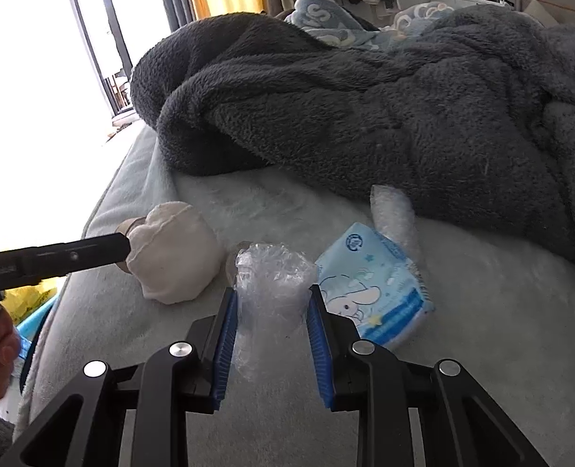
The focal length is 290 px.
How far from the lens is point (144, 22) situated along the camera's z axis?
61.51 inches

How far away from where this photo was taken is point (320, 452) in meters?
0.117

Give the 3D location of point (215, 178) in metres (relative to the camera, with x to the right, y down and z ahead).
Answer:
(-0.083, -0.064, 0.324)

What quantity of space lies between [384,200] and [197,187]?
0.201 m

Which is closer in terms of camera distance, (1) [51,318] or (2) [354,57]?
(1) [51,318]

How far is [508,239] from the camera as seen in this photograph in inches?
7.95

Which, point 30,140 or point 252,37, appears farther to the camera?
point 30,140

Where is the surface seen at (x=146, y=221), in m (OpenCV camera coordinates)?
(-0.104, -0.008, 0.196)

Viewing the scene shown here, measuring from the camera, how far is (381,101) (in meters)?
0.249

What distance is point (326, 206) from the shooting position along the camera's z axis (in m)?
0.264

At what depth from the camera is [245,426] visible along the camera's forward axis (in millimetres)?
130

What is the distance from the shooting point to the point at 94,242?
0.146 m

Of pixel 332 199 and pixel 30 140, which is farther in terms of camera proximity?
pixel 30 140

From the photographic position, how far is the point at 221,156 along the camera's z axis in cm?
31.1

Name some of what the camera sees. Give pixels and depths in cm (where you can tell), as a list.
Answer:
- blue-and-white tissue packet [376,292]: 16.2 cm
- clear bubble-wrap roll [272,278]

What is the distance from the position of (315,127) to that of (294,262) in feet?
0.507

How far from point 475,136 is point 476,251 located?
0.093m

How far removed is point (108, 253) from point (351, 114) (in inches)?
8.80
